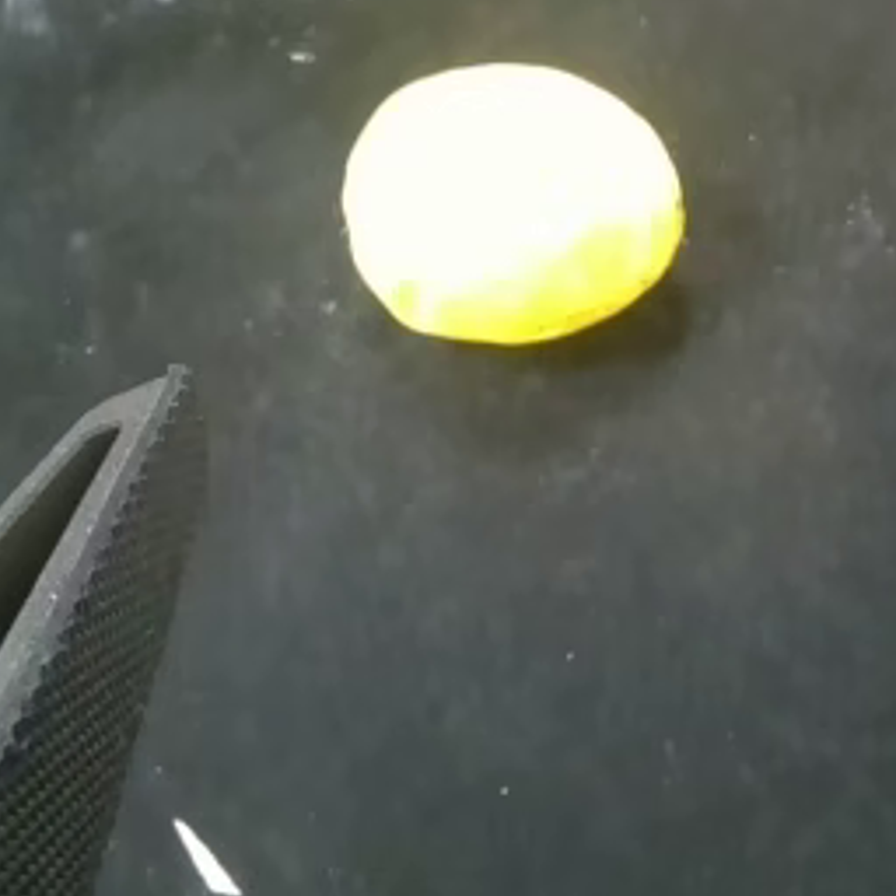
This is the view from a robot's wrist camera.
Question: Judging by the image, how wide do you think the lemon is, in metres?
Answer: Best guess: 0.081 m.

